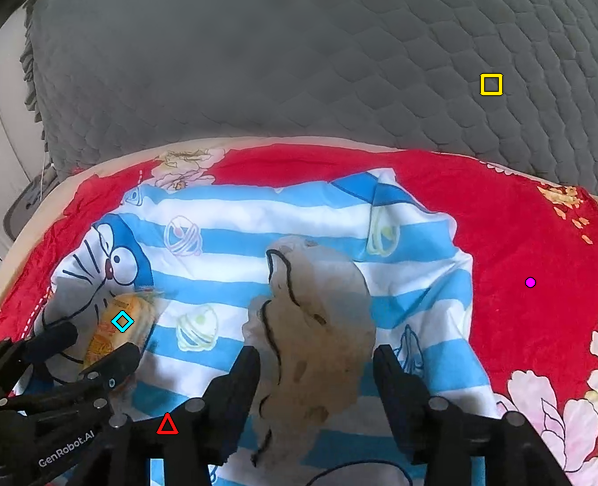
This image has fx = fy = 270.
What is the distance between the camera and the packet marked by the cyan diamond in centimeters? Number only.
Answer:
15.8
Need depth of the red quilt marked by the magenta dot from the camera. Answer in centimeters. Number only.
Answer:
15.5
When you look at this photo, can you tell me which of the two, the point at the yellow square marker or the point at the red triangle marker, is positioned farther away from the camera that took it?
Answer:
point at the yellow square marker
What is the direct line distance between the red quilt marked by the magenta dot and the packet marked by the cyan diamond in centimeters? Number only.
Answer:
31.0
